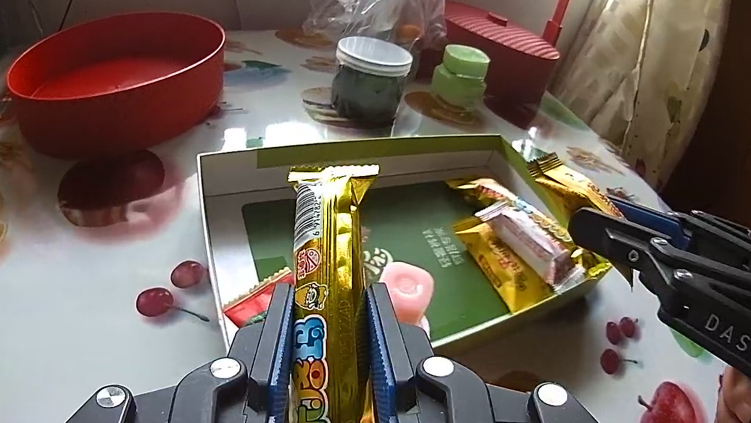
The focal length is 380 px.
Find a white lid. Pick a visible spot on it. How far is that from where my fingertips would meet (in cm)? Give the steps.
Where the fingertips would meet: at (325, 298), depth: about 13.1 cm
White lid: at (371, 55), depth: about 32.0 cm
Forward = object depth - fingertip depth = 32.0 - 13.1 = 18.9 cm
Right of the fingertips: about 4.1 cm
Down from the fingertips: about -16.3 cm
Total distance = sqrt(forward^2 + right^2 + down^2) = sqrt(18.9^2 + 4.1^2 + (-16.3)^2) = 25.3 cm
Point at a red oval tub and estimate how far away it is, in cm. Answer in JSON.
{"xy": [138, 63], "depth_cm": 36.8}
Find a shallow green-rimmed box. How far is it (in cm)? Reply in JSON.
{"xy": [409, 211], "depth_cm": 26.3}
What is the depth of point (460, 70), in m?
0.37
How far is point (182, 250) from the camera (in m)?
0.21
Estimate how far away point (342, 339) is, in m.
0.10
